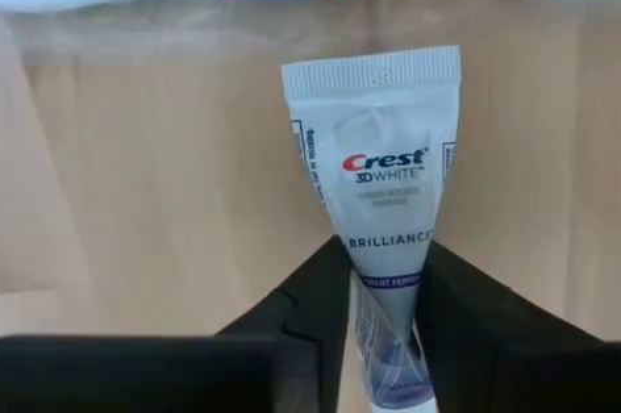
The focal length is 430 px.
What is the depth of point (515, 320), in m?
0.06
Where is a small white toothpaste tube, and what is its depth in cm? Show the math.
Location: (372, 103)
Endpoints: (369, 56), (403, 354)
Span in the image = √((403 − 369)² + (354 − 56)²) = 300 px
Actual span ≈ 6.4 cm
Distance from the camera = focal length × actual span / span in the image = 430 × 6.4 / 300 = 9.2 cm
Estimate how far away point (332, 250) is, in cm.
9.3
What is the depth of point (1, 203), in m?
0.12
